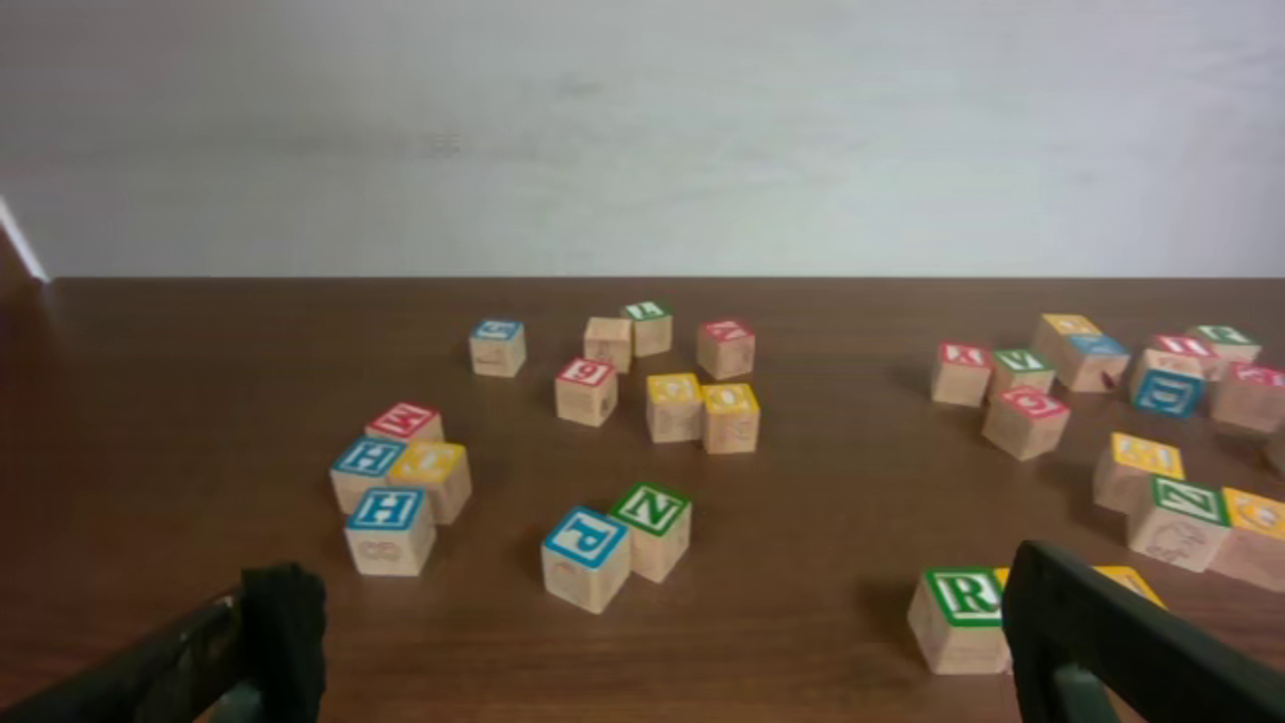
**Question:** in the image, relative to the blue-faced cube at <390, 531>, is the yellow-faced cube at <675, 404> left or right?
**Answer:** right

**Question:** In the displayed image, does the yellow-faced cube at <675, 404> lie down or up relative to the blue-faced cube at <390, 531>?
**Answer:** up

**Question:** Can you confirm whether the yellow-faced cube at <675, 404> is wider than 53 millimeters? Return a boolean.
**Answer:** False

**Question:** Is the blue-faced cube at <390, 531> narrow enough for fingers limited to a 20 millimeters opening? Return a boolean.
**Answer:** False

